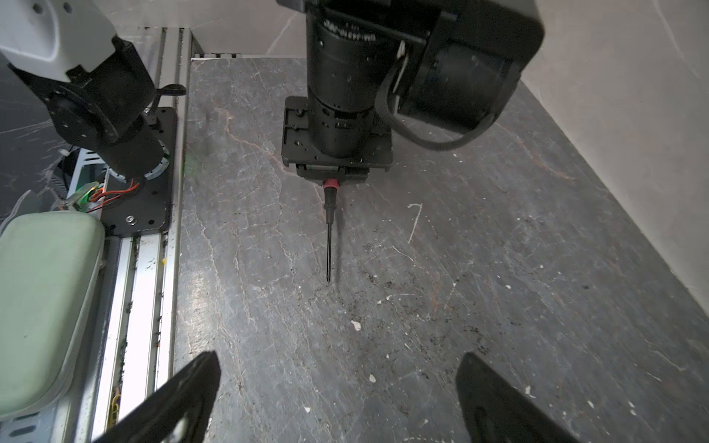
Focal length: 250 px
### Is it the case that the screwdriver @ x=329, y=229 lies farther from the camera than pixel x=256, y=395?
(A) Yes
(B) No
(A) Yes

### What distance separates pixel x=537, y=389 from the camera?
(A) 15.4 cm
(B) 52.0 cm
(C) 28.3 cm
(C) 28.3 cm

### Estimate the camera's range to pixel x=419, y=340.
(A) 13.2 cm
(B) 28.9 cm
(B) 28.9 cm

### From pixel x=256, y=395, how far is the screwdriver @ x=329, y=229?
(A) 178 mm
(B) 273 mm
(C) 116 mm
(A) 178 mm

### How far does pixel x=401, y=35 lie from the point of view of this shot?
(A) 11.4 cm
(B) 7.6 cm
(A) 11.4 cm

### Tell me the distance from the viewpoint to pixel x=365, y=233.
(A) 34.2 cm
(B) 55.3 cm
(A) 34.2 cm

